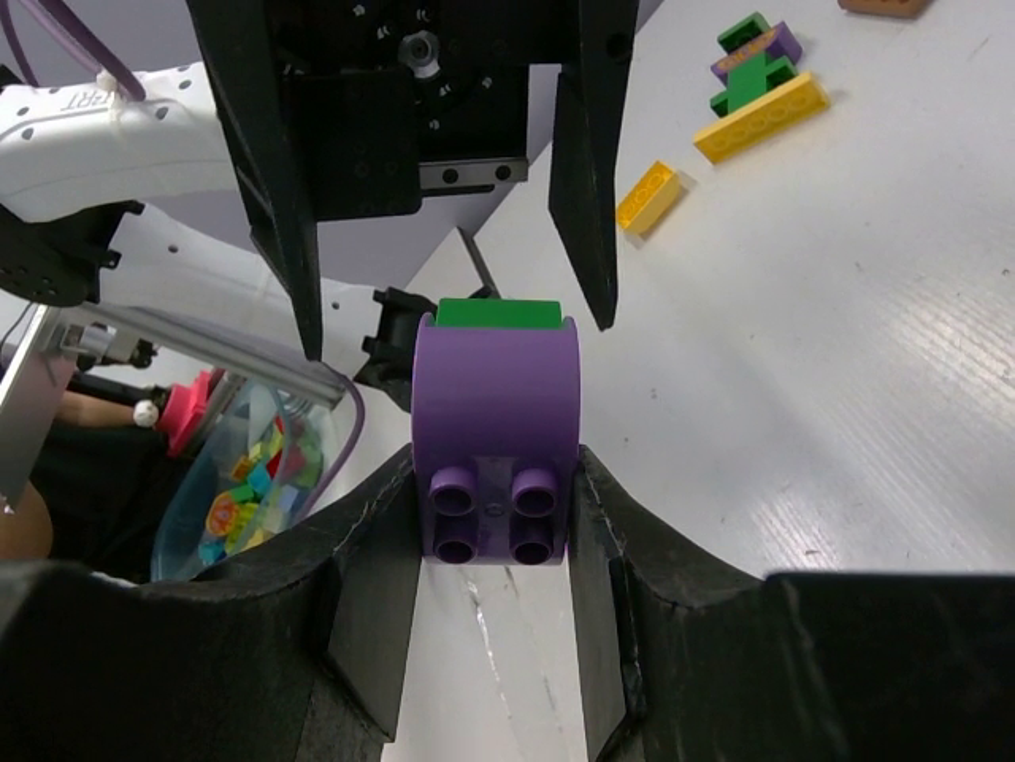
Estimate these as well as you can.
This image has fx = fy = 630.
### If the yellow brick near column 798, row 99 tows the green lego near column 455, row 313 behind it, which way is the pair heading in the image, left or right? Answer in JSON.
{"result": "right"}

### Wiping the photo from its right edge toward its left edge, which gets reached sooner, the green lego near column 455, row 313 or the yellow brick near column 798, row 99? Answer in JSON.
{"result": "the yellow brick"}

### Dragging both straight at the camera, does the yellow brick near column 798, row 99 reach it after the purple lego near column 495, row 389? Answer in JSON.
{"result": "yes"}

